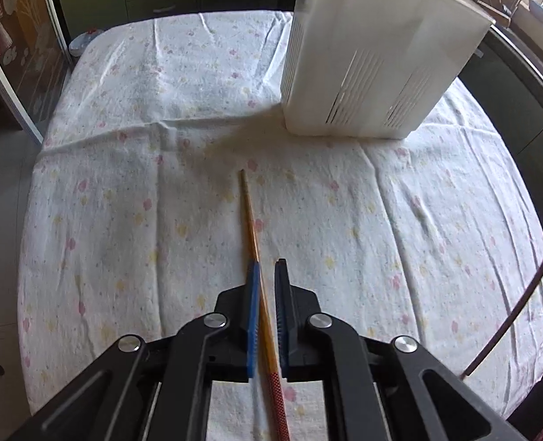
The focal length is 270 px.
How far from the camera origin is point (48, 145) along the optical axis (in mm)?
189

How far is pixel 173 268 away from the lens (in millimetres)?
170

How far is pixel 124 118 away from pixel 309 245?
19.8 centimetres

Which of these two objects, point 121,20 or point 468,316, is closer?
point 468,316

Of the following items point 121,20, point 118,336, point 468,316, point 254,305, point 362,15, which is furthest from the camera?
point 121,20

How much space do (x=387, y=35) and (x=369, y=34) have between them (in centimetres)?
1.3

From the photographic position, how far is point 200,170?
0.202m

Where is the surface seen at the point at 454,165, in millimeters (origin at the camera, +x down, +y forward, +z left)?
(-57, 250, -204)

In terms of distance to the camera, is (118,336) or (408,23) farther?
(118,336)

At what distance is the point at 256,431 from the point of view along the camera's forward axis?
0.136m

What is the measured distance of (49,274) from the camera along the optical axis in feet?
0.495

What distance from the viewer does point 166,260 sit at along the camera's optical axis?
171 mm

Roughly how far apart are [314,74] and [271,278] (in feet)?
0.458

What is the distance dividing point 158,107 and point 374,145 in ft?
0.670

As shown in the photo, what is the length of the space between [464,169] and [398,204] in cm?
12.6

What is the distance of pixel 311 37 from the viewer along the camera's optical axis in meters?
0.138

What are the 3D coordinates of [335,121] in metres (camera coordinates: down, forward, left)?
(-0.081, 0.211, -0.053)

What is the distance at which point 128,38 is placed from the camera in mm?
269

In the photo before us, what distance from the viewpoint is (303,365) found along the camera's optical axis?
2.69 inches

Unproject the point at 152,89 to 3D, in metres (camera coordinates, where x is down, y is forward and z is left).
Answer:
(-0.129, 0.231, 0.118)

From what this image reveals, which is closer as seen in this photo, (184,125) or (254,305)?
(254,305)

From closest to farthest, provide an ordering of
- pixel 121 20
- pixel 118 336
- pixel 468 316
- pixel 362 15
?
pixel 362 15, pixel 118 336, pixel 468 316, pixel 121 20

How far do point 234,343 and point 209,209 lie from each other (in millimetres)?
127
